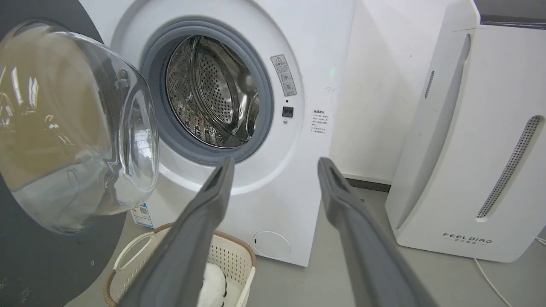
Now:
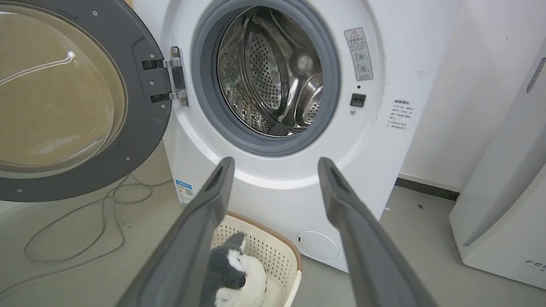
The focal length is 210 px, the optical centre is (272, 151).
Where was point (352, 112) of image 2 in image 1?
[285, 122]
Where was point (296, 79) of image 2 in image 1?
[244, 95]
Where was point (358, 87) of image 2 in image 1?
[286, 101]
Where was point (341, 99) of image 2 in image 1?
[275, 112]
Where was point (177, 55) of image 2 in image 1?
[125, 77]
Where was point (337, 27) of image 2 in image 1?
[264, 53]
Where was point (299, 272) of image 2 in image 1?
[253, 267]
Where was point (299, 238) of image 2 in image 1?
[255, 240]
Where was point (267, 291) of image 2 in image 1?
[228, 294]
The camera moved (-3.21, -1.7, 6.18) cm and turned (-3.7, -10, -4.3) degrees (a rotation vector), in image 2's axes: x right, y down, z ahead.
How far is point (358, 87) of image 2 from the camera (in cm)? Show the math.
Match in image 1: (286, 101)
Lens distortion: small
With the camera's turn undone = (286, 101) rotated by (3.7, 10, 4.3) degrees = (329, 87)
Disparity in x = 329 - 358 = -29 px
Pixels from centre = 329 - 272 = 57 px
Depth = (focal length · move right - pixels from centre · move ahead) / disparity = (210 · (-3.21) - 57 · 6.18) / (-29) = (-674.1 - 352.26) / (-29) = -1026.36 / (-29) = 35.4 cm
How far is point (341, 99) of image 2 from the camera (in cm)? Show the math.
Match in image 1: (275, 112)
Lens distortion: small
With the camera's turn undone = (275, 112) rotated by (3.7, 10, 4.3) degrees = (316, 99)
Disparity in x = 316 - 341 = -25 px
Pixels from centre = 316 - 272 = 44 px
Depth = (focal length · move right - pixels from centre · move ahead) / disparity = (210 · (-3.21) - 44 · 6.18) / (-25) = (-674.1 - 271.92) / (-25) = -946.02 / (-25) = 37.8 cm
